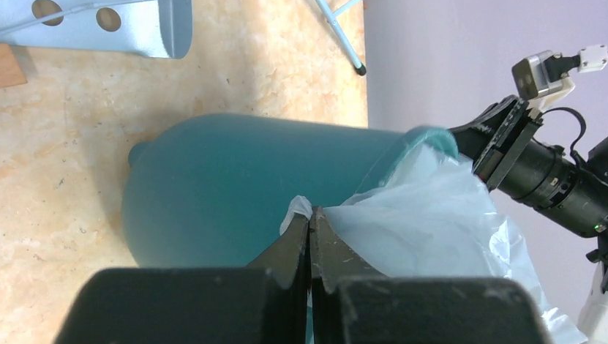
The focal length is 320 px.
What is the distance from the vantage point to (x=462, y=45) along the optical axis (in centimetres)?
61.5

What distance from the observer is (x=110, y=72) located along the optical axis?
0.318 m

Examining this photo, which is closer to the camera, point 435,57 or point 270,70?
point 270,70

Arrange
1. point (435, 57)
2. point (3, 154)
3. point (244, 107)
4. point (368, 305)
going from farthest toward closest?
point (435, 57), point (244, 107), point (3, 154), point (368, 305)

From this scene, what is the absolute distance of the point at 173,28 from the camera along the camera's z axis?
32.3cm

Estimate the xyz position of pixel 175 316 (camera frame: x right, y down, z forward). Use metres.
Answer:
(-0.013, 0.014, 0.031)

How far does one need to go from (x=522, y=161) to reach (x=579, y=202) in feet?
0.204

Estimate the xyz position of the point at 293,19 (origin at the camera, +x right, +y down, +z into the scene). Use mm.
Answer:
(-16, -244, 504)

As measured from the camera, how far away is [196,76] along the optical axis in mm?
389

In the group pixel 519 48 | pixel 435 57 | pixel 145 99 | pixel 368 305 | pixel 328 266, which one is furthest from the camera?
pixel 435 57

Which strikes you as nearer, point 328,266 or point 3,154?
point 328,266

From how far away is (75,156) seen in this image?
0.304 meters

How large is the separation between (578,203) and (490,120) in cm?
10.8

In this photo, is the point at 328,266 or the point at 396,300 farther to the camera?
the point at 328,266

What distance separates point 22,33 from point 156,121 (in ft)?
0.431

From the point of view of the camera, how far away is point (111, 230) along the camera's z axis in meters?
0.337

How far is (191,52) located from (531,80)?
37.0cm

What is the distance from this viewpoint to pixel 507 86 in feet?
1.922

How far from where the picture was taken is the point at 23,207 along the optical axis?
279 mm

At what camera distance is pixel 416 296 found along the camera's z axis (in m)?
0.032

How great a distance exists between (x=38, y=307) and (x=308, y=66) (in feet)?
1.548

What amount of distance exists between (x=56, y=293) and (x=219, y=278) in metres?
0.371

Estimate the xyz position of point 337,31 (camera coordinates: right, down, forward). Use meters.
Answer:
(0.060, -0.252, 0.563)
